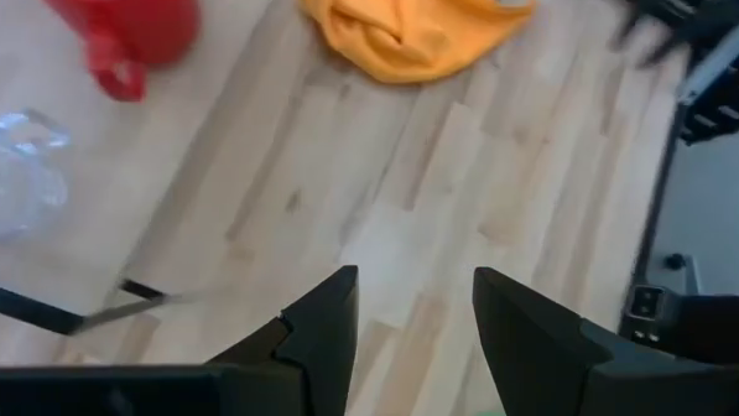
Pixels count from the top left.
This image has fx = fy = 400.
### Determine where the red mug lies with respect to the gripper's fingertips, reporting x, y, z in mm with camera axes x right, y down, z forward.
(-145, -123, 107)

